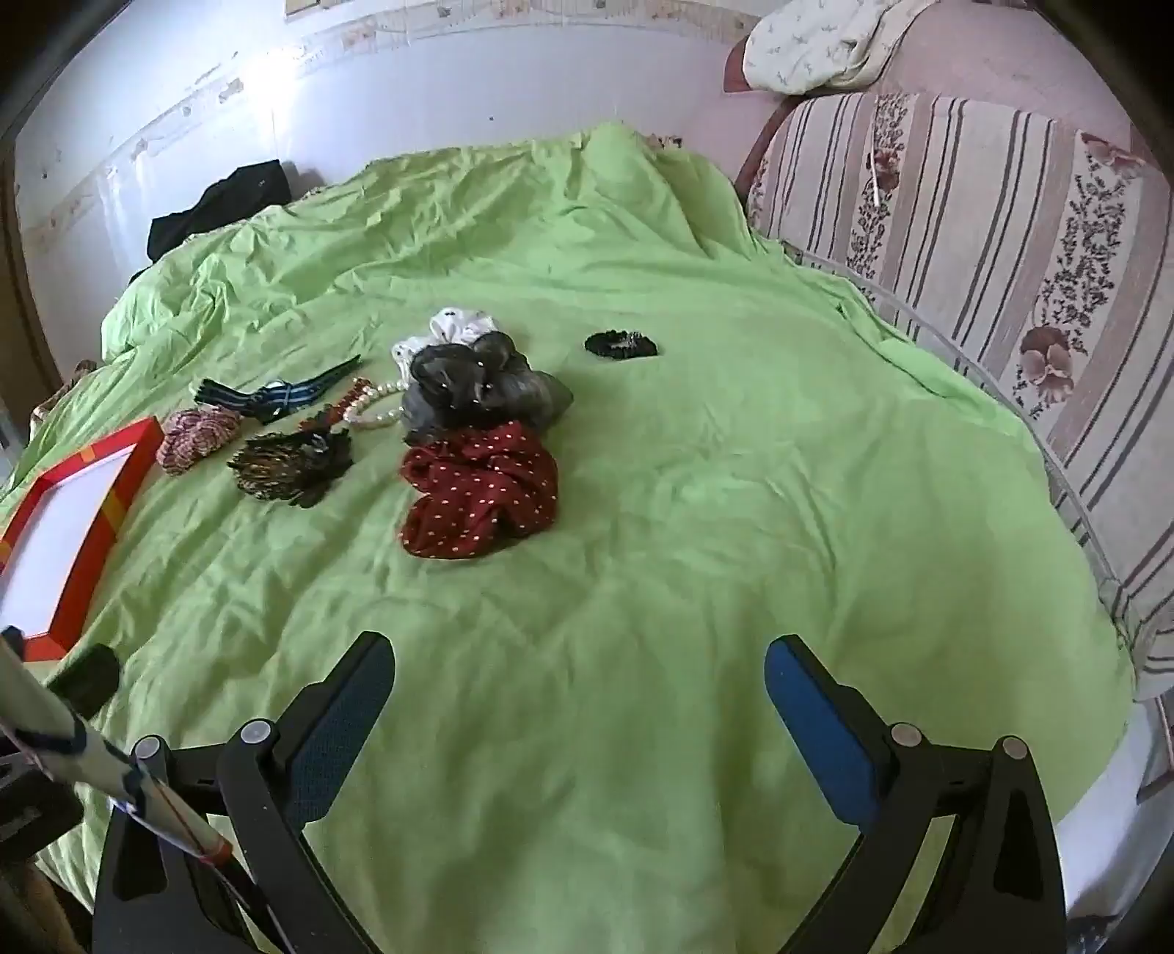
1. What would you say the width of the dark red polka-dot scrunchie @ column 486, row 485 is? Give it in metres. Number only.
0.068
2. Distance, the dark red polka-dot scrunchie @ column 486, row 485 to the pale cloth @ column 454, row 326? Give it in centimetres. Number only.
20.7
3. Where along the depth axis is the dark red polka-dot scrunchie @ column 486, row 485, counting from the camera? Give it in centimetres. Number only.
19.9
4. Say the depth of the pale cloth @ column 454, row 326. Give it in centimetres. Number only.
34.0
